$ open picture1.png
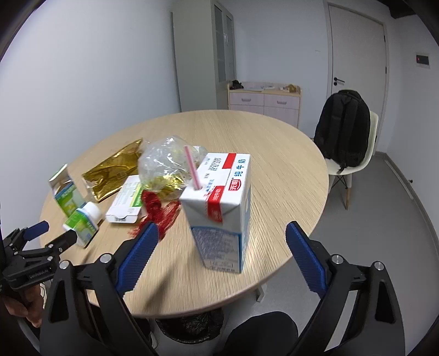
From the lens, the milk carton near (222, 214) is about one hundred six millimetres away.
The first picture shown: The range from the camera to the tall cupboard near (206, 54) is one thousand one hundred forty-eight millimetres.
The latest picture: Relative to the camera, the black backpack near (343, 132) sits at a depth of seven hundred forty-nine millimetres.
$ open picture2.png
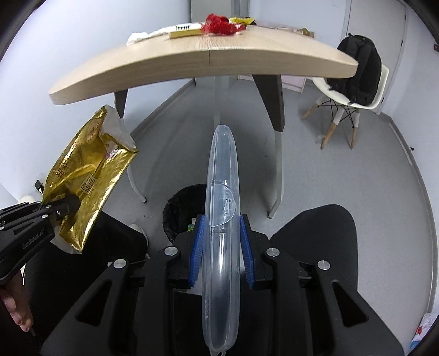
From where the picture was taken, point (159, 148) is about one thousand sixty millimetres away.
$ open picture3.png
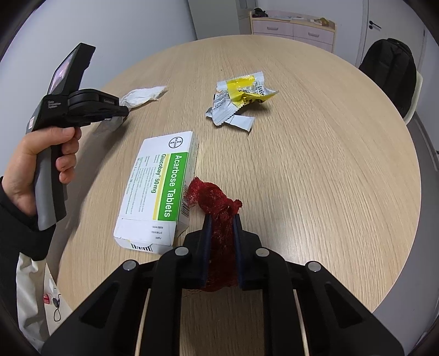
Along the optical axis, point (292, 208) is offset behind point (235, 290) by twenty-five millimetres.
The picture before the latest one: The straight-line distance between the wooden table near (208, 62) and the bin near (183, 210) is five hundred eighty millimetres.
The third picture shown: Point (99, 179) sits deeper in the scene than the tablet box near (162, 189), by fifty millimetres.
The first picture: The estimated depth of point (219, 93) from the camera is one thousand four hundred twenty-nine millimetres.
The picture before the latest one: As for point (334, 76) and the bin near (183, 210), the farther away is the bin near (183, 210).
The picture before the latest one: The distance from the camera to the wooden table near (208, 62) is one hundred three millimetres.
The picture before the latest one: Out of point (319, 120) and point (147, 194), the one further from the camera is point (319, 120).
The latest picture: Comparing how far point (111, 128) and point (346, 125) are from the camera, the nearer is point (346, 125).
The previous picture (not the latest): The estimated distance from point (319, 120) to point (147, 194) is one thousand five hundred three millimetres.
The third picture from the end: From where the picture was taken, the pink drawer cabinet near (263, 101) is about one thousand six hundred eleven millimetres away.
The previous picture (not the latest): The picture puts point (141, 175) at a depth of nine hundred thirty-five millimetres.
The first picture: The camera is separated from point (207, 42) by one thousand seventy-three millimetres.
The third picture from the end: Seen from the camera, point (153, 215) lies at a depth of two hundred twelve millimetres.
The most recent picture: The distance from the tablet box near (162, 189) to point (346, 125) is two hundred twenty-three millimetres.
